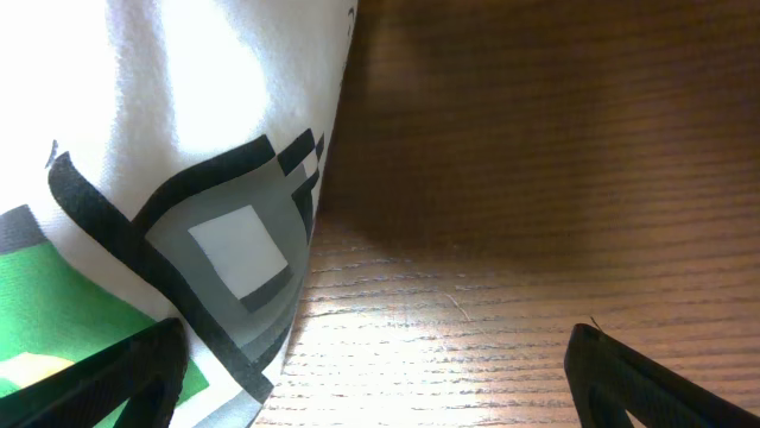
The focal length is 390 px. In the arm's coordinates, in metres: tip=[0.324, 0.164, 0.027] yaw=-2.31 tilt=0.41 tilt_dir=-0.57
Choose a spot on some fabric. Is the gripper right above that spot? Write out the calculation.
Fabric: pixel (170, 99)
Where the gripper would land: (385, 310)
Gap right in the picture ~ -0.038 m
Gap up in the picture ~ 0.057 m
Picture right, in the arm's axes = (cos(yaw), sin(yaw)) = (cos(-2.31), sin(-2.31)) = (-0.674, -0.739)
Picture up, in the arm's axes = (-sin(yaw), cos(yaw)) = (0.739, -0.674)
Move = gap right * picture right + gap up * picture up = -0.038 * (-0.674, -0.739) + 0.057 * (0.739, -0.674) = (0.068, -0.010) m
Goal = tip + move = (0.324, 0.164) + (0.068, -0.010) = (0.392, 0.154) m
Distance to move = sqrt(0.068**2 + (-0.010)**2) = 0.069 m
Lined up (within 0.02 m)? 0.069 >= 0.02, so no
